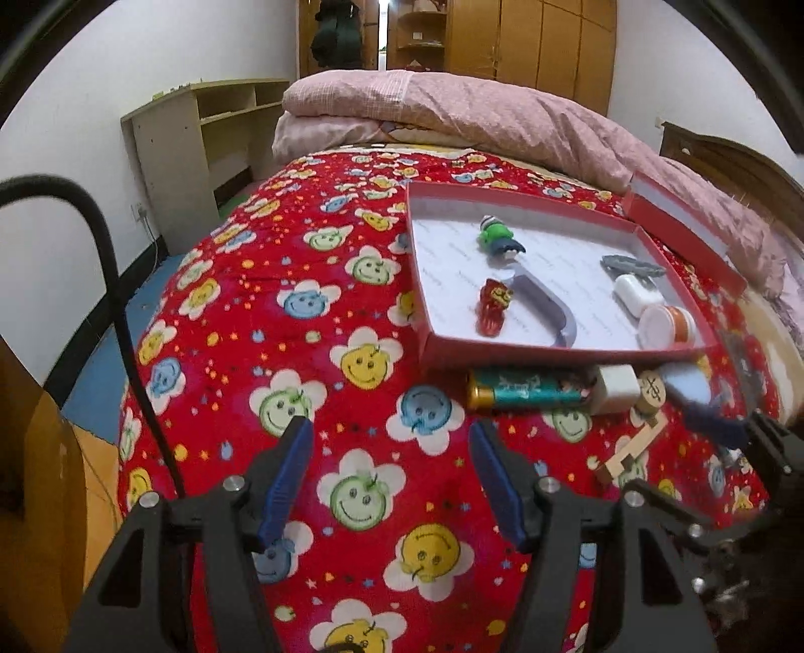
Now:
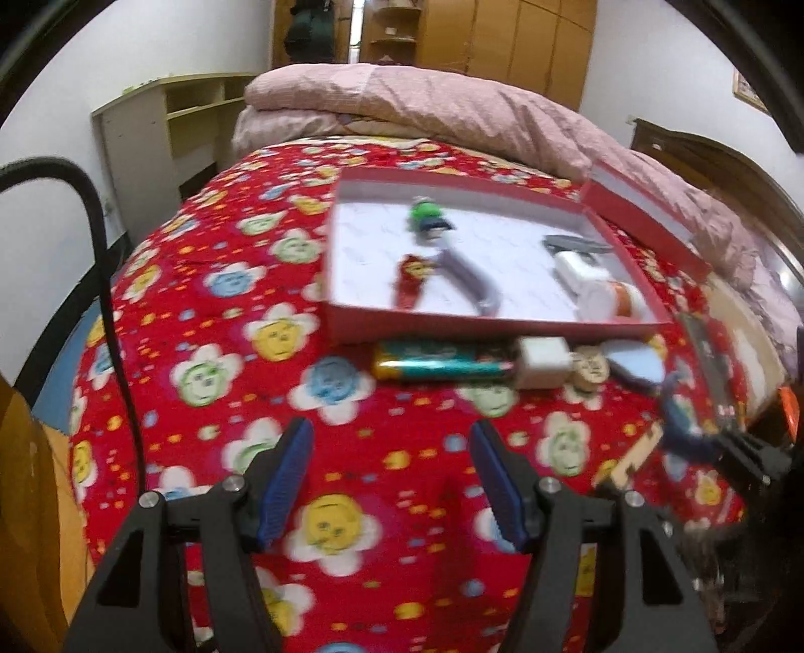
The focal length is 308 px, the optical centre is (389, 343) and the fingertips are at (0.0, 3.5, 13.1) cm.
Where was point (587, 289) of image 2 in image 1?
[647, 314]
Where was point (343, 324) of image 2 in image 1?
[440, 355]
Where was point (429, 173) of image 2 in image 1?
[487, 188]
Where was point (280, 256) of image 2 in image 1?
[356, 276]
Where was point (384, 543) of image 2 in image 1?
[476, 567]
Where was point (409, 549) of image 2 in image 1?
[498, 571]
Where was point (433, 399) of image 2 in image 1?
[520, 427]
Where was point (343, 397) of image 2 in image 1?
[438, 426]
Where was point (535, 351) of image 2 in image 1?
[611, 380]
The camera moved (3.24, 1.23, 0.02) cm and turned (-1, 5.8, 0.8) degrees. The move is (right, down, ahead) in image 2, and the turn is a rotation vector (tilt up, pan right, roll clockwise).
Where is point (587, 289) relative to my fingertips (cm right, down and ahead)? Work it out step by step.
Match in image 1: (647, 314)
Lens distortion: significant, but it mostly cancels in the depth
Corrected for the turn = (647, 314) rotated by (1, -5.8, -0.8) degrees = (598, 308)
Shift in y = 308 − 289 = 19 px
Pixels from centre = 308 − 343 = -35 px
Depth = (focal length × move down − pixels from centre × move ahead) / shift = (308 × 1.23 − (-35) × 0.02) / 19 = (378.84 − (-0.7)) / 19 = 379.54 / 19 = 20.0 cm
Right of the camera ≈ 15.4 cm
Down from the camera ≈ -4.2 cm
Offset = (right, down, depth) − fingertips = (15.4, -4.2, 20.0) − (0.0, 3.5, 13.1) = (15.4, -7.7, 6.9) cm
If I closed now, would that point be between the fingertips? no
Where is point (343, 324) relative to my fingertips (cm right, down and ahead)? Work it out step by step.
Match in image 1: (440, 355)
Lens distortion: small
Corrected for the turn = (440, 355) rotated by (1, -5.8, -0.8) degrees = (408, 349)
Shift in x = 408 − 343 = 65 px
Pixels from centre = 408 − 389 = 19 px
Depth = (focal length × move right − pixels from centre × move ahead) / shift = (308 × 3.24 − 19 × 0.02) / 65 = (997.92 − 0.38) / 65 = 997.54 / 65 = 15.3 cm
Right of the camera = (x − centre x) × depth / focal length = (343 − 389) × 15.3 / 308 = -2.3 cm
Down from the camera = (y − centre y) × depth / focal length = (324 − 343) × 15.3 / 308 = -0.9 cm
Offset = (right, down, depth) − fingertips = (-2.3, -0.9, 15.3) − (0.0, 3.5, 13.1) = (-2.3, -4.4, 2.2) cm
If I closed now, would that point be between the fingertips? no
